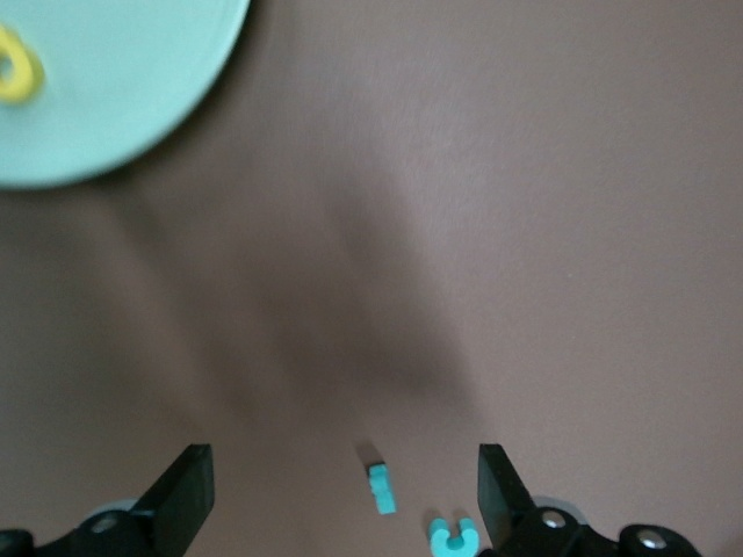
(1) how far is the mint-green plate near x=130, y=64 in front of gripper along the direction its pointing
Solution: 3.2 centimeters forward.
(2) Should the arm shift up or down, in the image from its camera, to be aimed at the mint-green plate near x=130, y=64?
Solution: Up, in the image.
(3) Is the gripper currently to the right of the mint-green plate near x=130, y=64, so that it must move left? Return a boolean.
Solution: True
